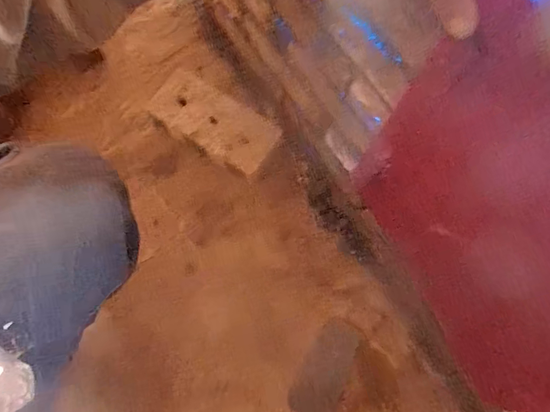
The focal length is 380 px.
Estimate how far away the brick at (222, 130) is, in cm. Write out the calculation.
Edges: (159, 89), (268, 155)
Physical size ≈ 23.3 cm
Size in pixels = √((268 - 159)² + (155 - 89)²) = 127 px
Distance from the camera = focal length · physical size / size in pixels = 380 · 23.3 / 127 = 69.7 cm
